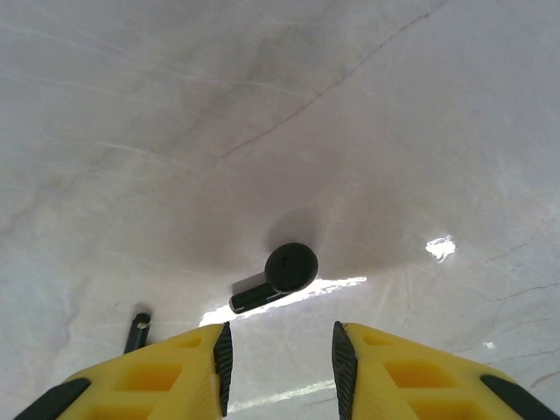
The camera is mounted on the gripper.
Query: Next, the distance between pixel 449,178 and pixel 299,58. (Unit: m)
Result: Approx. 0.053 metres
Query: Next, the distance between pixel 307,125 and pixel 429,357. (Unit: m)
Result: Approx. 0.062 metres
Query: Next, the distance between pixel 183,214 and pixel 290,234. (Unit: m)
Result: Approx. 0.033 metres
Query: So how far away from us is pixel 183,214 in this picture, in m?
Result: Approx. 0.102 metres
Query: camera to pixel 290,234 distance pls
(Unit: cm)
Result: Approx. 10.3 centimetres
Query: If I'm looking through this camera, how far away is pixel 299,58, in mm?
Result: Approx. 86 millimetres
